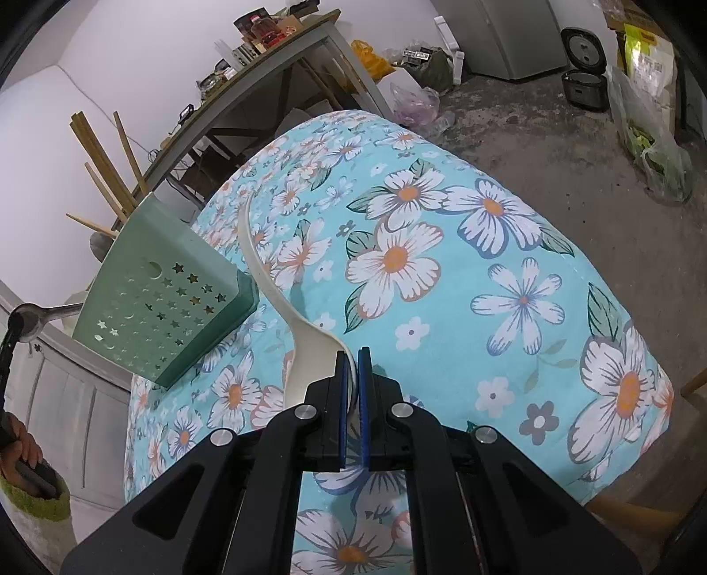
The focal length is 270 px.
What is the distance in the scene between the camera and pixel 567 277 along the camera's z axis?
10.9cm

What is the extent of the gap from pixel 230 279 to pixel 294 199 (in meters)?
0.126

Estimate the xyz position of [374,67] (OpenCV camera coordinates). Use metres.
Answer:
(0.142, -1.356, 1.223)

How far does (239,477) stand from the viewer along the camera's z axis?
6.1 centimetres

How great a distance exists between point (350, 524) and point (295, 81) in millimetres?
1911

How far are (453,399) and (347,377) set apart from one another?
5.1 cm

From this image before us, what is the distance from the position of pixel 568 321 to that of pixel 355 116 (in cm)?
43.6

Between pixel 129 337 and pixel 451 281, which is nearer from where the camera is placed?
pixel 451 281

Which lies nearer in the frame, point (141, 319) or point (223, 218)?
point (141, 319)

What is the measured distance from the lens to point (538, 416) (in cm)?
8.8

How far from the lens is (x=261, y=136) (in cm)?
150.1

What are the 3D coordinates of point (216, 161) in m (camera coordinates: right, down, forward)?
(-0.936, -0.915, 1.583)

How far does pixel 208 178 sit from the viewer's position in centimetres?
143.9

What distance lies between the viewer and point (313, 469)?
6.7cm

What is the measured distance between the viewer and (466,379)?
4.41 inches

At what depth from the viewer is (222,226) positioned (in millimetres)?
429

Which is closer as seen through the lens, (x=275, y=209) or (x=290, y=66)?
(x=275, y=209)

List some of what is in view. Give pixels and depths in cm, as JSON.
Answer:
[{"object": "desk", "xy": [508, 248], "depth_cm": 13.2}]
